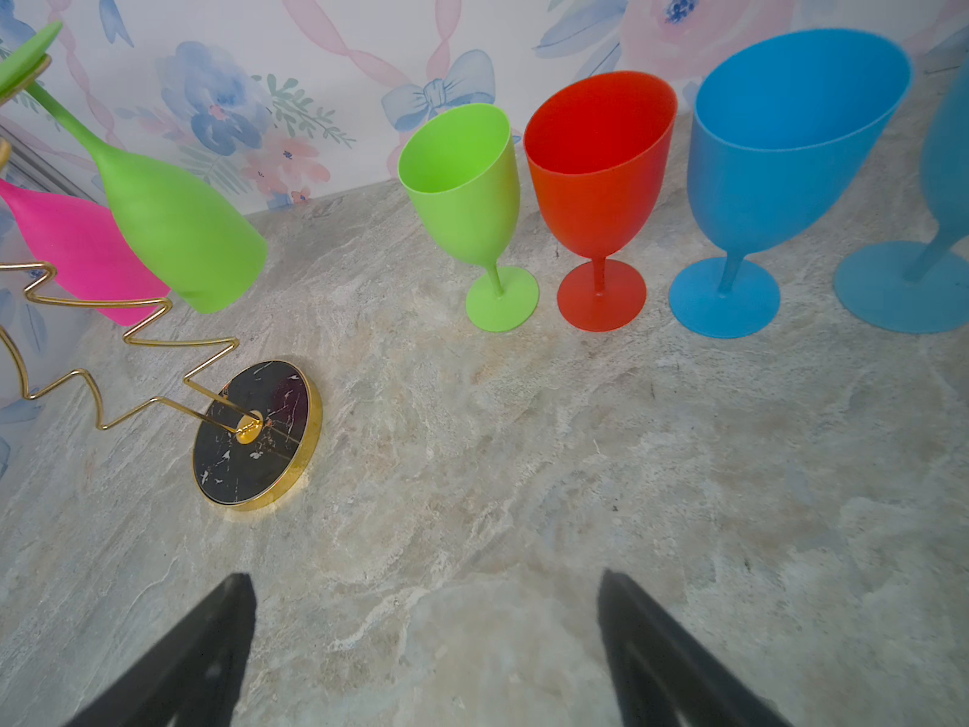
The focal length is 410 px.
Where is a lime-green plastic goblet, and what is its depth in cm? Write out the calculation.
Position in the image: (458, 162)
Opposite edges: (448, 111), (485, 330)
Size in pixels = √((485 − 448)² + (330 − 111)²) = 222 px
Actual size ≈ 18.4 cm
Distance = focal length × actual size / size in pixels = 410 × 18.4 / 222 = 34.0 cm
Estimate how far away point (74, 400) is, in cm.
62.7
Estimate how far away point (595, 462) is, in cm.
31.5
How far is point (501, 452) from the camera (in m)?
0.346
